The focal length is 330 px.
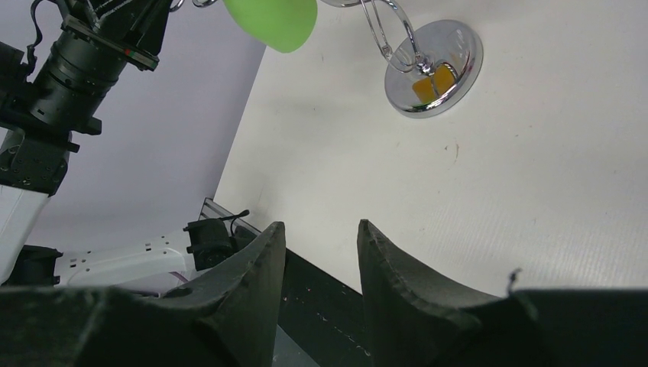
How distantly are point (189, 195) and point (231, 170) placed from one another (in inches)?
5.76

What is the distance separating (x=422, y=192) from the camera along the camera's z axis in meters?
0.46

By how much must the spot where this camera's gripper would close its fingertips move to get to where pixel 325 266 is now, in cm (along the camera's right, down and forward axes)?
(0.2, 11.5, 39.9)

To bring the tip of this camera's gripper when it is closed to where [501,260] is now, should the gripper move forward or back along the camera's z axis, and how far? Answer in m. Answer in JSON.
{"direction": "forward", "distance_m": 0.217}

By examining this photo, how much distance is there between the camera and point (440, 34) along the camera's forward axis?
47.7 cm

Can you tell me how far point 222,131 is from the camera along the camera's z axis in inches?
35.56

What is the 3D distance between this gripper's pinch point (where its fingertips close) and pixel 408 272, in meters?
0.07

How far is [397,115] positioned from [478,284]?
0.890 feet

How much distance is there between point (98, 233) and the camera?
30.44 inches

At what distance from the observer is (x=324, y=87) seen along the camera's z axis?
0.66 metres

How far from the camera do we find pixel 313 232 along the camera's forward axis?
586 mm

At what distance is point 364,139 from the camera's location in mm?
555

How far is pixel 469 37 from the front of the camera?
0.45 metres

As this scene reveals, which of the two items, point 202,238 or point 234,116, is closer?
point 202,238

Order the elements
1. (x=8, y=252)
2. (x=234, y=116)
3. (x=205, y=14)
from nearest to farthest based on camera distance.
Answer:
(x=8, y=252) → (x=205, y=14) → (x=234, y=116)

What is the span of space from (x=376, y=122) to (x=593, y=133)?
28.7 centimetres

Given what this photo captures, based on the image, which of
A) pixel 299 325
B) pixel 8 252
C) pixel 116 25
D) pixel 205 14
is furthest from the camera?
pixel 205 14

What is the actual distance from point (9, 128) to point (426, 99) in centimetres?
48.5

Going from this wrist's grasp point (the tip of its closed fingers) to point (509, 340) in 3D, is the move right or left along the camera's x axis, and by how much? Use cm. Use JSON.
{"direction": "right", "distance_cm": 2.1}

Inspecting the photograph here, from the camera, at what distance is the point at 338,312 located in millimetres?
506

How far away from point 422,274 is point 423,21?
542 mm

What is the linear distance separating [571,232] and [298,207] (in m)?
0.42

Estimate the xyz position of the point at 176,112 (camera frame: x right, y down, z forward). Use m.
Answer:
(-0.368, -0.183, 0.815)

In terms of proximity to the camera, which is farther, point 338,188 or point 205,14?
point 205,14

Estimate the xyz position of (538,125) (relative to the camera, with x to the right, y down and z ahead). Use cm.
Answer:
(24.3, -6.9, 37.2)

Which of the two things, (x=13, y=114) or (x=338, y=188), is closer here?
(x=13, y=114)

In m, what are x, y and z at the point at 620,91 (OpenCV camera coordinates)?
(0.296, -0.095, 0.327)
